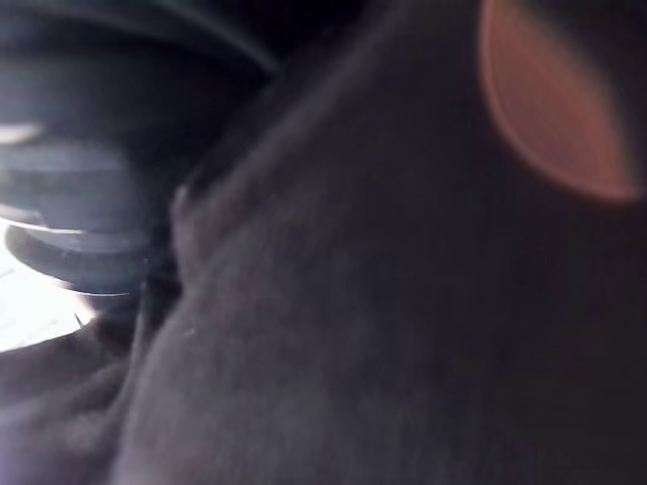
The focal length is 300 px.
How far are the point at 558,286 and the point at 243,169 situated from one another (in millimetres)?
88

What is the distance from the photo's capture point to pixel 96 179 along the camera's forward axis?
8.9cm

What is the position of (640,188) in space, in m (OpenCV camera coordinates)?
(0.092, -0.019, 0.085)

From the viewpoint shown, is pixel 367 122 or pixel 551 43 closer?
pixel 551 43

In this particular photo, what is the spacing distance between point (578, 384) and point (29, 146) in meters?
0.142

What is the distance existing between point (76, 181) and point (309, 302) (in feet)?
0.253

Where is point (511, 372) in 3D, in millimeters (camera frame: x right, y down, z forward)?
(51, 31, 80)

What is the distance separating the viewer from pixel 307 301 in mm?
75

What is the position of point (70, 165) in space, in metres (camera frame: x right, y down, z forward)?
(-0.067, -0.025, 0.084)

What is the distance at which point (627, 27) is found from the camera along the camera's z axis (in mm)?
86

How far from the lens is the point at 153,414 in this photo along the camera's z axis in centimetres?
6.5

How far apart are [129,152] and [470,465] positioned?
10.7 centimetres

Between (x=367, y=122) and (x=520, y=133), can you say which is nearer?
(x=520, y=133)

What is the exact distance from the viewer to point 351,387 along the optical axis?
0.062 meters

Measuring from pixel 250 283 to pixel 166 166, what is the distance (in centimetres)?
3.4

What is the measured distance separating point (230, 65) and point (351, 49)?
2.5 cm

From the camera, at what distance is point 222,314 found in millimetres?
65

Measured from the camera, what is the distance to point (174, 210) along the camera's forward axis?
0.233 feet

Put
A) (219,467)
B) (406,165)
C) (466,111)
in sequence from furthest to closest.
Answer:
(406,165) > (466,111) > (219,467)

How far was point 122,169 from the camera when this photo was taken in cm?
7.7

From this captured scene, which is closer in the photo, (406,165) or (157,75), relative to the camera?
(157,75)

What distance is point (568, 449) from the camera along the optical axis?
2.06 inches

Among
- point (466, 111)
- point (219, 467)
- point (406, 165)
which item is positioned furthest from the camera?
point (406, 165)
